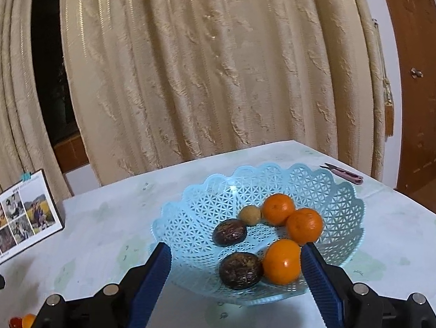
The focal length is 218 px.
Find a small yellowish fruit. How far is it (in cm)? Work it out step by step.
Location: (249, 214)
Edge pixels: (241, 210), (260, 220)
Apparent span = sqrt((260 - 241)^2 + (220 - 210)^2) = 21 px
True span: about 2.7 cm
Depth = focal length * true span / apparent span = 218 * 2.7 / 21 = 28.0 cm
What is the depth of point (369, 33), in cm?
57.9
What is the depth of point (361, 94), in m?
0.70
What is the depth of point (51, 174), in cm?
57.3
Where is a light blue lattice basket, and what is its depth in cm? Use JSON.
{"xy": [342, 201], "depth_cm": 21.3}
